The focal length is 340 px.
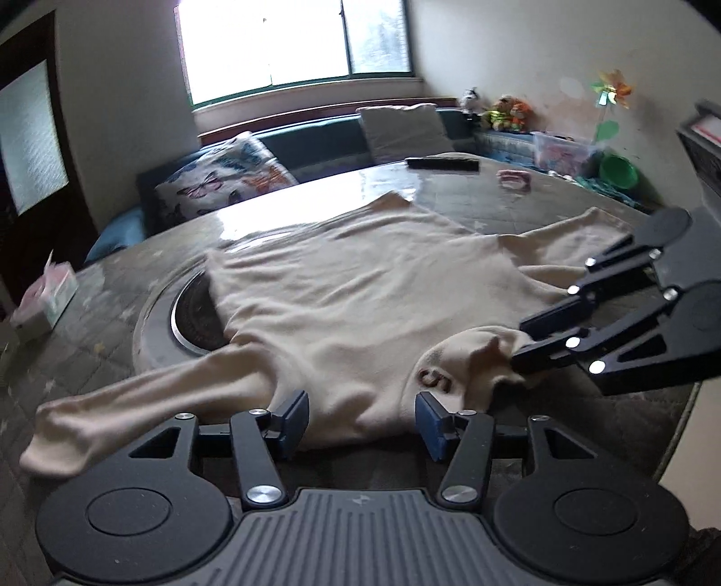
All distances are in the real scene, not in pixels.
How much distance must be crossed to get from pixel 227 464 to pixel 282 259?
24.7cm

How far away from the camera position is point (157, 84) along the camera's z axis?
4.137ft

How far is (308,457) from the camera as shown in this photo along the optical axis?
168mm

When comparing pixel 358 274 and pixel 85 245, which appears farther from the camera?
pixel 85 245

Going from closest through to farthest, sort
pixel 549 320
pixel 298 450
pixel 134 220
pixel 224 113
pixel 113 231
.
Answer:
pixel 298 450
pixel 549 320
pixel 113 231
pixel 134 220
pixel 224 113

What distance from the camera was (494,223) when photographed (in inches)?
15.23

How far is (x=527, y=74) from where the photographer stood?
64.46 inches

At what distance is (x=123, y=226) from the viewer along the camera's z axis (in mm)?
1136

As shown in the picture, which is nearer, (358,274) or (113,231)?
(358,274)

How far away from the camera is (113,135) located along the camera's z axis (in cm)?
127.6

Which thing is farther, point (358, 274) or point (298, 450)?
point (358, 274)

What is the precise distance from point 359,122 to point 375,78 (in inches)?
41.12

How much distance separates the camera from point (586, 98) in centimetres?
136.5

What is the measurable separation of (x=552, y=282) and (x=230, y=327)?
0.916 feet

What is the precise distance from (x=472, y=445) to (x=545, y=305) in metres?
0.192

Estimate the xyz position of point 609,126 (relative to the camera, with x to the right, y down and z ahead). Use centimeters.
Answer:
(133.3, -101.9, 120.4)

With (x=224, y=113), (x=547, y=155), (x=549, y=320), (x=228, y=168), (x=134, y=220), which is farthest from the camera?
(x=224, y=113)

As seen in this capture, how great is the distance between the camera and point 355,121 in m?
1.827

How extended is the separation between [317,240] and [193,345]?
0.651ft

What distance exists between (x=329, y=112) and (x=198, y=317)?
2333 mm

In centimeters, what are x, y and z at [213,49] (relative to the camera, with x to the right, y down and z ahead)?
(-114.5, -205.6, 176.9)

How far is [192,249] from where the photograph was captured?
0.434 meters

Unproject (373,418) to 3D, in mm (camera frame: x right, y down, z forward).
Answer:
(6, 54, 170)
